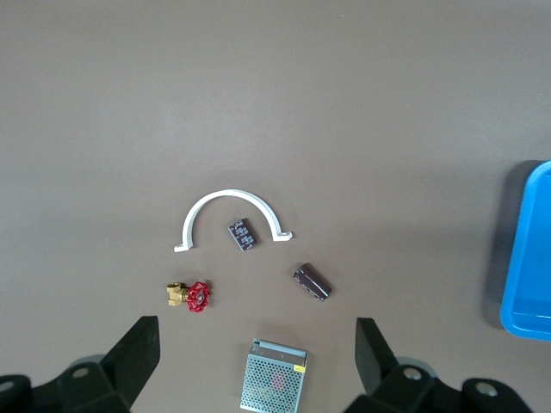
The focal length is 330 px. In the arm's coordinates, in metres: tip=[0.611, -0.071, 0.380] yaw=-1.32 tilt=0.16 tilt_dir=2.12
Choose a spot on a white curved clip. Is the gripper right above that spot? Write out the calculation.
White curved clip: pixel (278, 236)
Spot straight below the gripper: (308, 216)
Offset right in the picture ~ -0.047 m
Offset up in the picture ~ -0.029 m
Picture right, in the arm's axes = (cos(yaw), sin(yaw)) = (cos(-1.32), sin(-1.32)) = (0.248, -0.969)
Picture up, in the arm's axes = (-sin(yaw), cos(yaw)) = (0.969, 0.248)
Move = offset right * picture right + offset up * picture up = -0.047 * (0.248, -0.969) + (-0.029) * (0.969, 0.248) = (-0.040, 0.038) m
New position = tip + move = (0.611, -0.071) + (-0.040, 0.038) = (0.571, -0.033) m
Distance to move = sqrt((-0.040)**2 + 0.038**2) = 0.055 m
Lined up (within 0.02 m)? 0.055 >= 0.02, so no
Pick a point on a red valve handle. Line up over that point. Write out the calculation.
Red valve handle: pixel (200, 292)
Spot straight below the gripper: (308, 216)
Offset right in the picture ~ -0.181 m
Offset up in the picture ~ -0.127 m
Picture right, in the arm's axes = (cos(yaw), sin(yaw)) = (cos(-1.32), sin(-1.32)) = (0.248, -0.969)
Picture up, in the arm's axes = (-sin(yaw), cos(yaw)) = (0.969, 0.248)
Move = offset right * picture right + offset up * picture up = -0.181 * (0.248, -0.969) + (-0.127) * (0.969, 0.248) = (-0.168, 0.144) m
New position = tip + move = (0.611, -0.071) + (-0.168, 0.144) = (0.443, 0.073) m
Distance to move = sqrt((-0.168)**2 + 0.144**2) = 0.221 m
Already lined up (within 0.02 m)? 0.221 >= 0.02, so no
